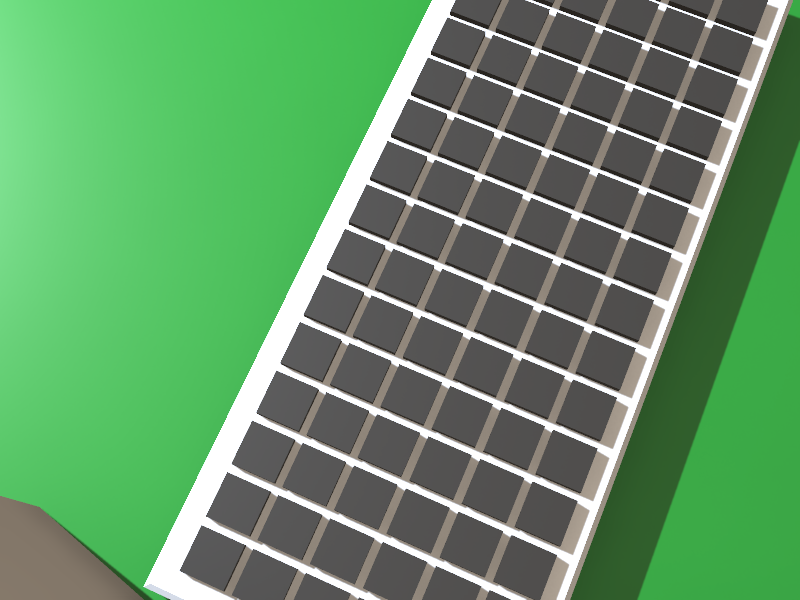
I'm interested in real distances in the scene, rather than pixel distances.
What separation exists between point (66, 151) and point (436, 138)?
0.144 m

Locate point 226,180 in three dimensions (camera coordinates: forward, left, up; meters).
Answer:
(0.388, 0.067, 0.046)

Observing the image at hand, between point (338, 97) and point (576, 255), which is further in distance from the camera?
point (338, 97)

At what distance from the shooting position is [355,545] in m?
0.331

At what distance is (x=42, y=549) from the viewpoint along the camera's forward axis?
0.964 feet

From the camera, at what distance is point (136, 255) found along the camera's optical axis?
37.9cm

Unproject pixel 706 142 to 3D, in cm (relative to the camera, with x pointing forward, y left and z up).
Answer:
(37.3, -11.3, 5.8)

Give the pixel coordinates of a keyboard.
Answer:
(479, 308)

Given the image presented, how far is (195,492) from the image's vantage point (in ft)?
1.114

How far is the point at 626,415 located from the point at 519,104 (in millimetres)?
122

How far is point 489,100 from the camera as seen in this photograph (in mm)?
379

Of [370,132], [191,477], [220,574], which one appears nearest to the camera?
[220,574]

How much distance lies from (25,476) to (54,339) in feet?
0.164

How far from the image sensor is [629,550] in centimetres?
34.7

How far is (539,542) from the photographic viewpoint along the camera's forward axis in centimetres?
33.4

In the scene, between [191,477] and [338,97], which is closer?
[191,477]

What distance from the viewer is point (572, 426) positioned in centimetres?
34.3

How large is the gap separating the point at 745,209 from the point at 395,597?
0.195m
